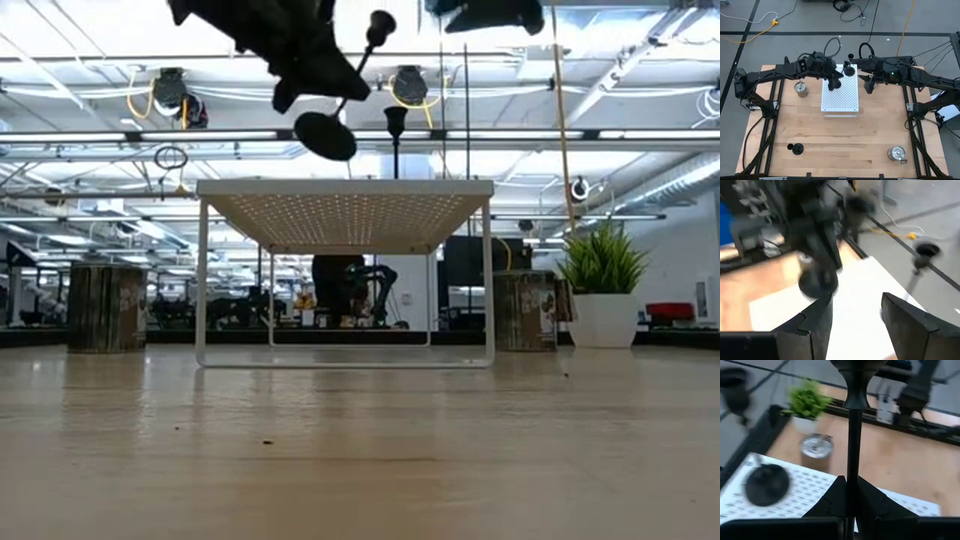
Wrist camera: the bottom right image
How far into the scene is the black holder at (x=852, y=435), counting from the camera? Measure in cm. Return JSON.
=> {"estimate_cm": 8.3}
Distance to pixel (x=817, y=402) exceeds distance to pixel (x=740, y=481) by how much? Measure in cm. Return JSON.
=> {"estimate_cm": 19.6}
Judging by depth only, is pixel (x=900, y=465) nearer to the viewer than pixel (x=775, y=398)? Return JSON.
=> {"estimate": true}
Which object lies further away from the lens, pixel (x=944, y=426) or pixel (x=783, y=394)? Return JSON.
=> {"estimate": "pixel (x=783, y=394)"}
From the camera, how far is pixel (x=727, y=396)? Measure in cm. Return JSON.
=> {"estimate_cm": 12.0}
Could you work out the distance between pixel (x=775, y=398) and the black holder at (x=852, y=435)? Measure in cm. Return JSON.
=> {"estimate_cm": 222.0}
